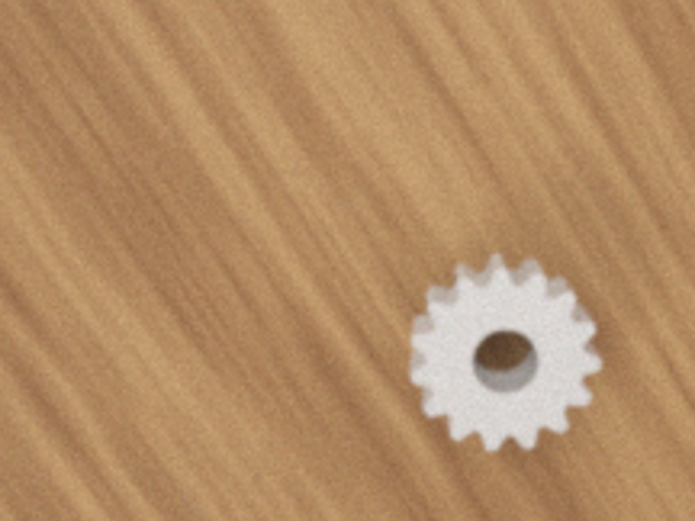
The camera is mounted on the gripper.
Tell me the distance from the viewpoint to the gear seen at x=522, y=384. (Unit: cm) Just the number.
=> 18.9
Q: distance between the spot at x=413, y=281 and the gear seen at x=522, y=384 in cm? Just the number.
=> 2.9
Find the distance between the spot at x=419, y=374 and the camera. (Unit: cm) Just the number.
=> 18.8
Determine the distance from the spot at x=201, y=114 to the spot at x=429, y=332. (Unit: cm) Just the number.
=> 5.9
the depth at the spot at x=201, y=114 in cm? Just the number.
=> 19.3
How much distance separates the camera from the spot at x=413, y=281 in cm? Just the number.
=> 19.7
